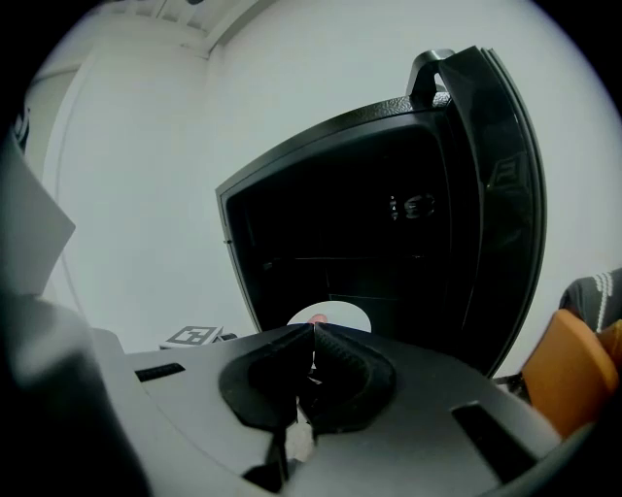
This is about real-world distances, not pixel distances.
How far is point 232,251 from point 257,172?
166 millimetres

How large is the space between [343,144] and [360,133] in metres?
0.019

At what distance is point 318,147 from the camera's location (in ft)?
0.458

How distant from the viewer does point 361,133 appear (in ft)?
0.377

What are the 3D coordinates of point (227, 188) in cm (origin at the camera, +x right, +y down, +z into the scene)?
(-15.5, -11.1, 23.7)

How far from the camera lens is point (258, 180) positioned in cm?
19.6

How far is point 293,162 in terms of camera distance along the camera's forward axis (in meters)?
0.161

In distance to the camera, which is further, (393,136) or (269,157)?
(269,157)

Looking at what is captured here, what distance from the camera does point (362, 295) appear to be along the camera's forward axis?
0.484 m

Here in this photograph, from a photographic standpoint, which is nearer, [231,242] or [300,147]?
[300,147]

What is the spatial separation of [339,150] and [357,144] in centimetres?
2.0

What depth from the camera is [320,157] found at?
5.90 inches

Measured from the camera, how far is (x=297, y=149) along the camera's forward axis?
0.498 feet

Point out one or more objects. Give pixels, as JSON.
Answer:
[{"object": "plate", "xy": [334, 315]}]

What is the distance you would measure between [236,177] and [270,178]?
7.7 cm

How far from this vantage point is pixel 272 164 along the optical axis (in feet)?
0.575

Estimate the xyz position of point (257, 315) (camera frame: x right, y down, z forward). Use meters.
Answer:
(-0.125, 0.152, 0.303)
